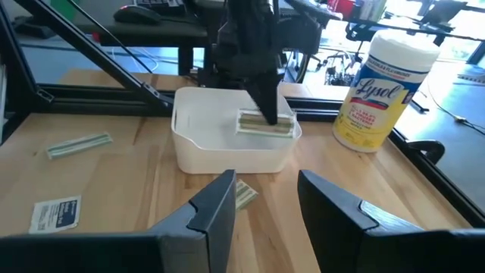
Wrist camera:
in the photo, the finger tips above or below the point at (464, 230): above
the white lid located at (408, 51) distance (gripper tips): 15.5 inches
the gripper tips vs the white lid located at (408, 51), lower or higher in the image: lower
